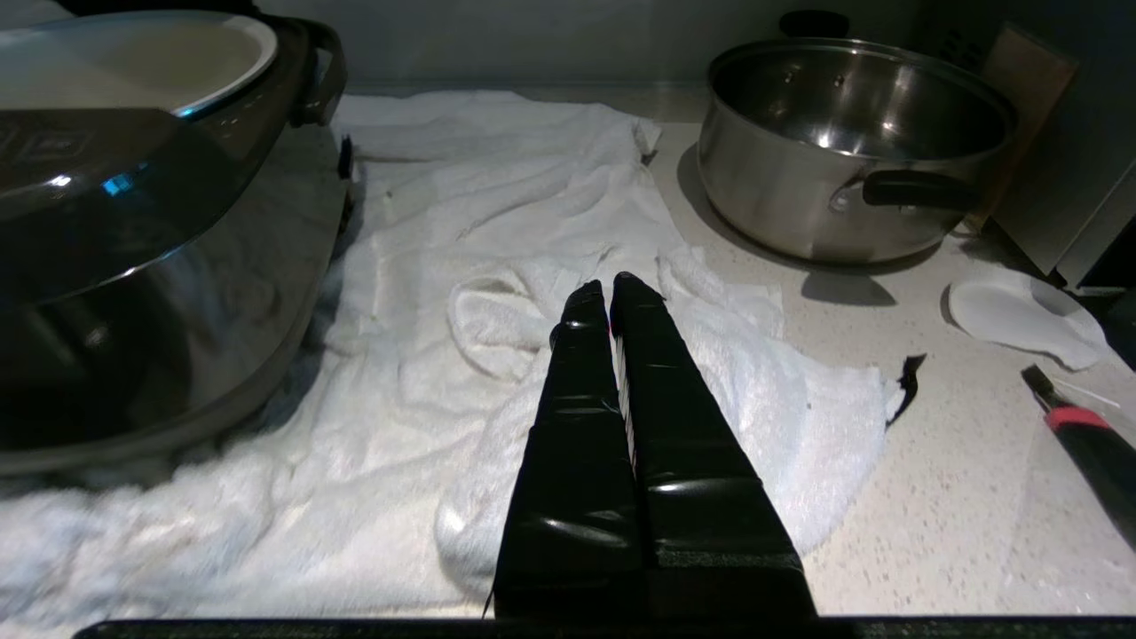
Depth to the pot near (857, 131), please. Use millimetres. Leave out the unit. 571
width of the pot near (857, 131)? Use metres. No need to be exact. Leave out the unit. 0.21
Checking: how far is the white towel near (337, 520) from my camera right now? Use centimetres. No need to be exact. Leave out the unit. 31
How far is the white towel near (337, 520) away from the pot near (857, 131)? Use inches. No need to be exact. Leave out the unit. 23
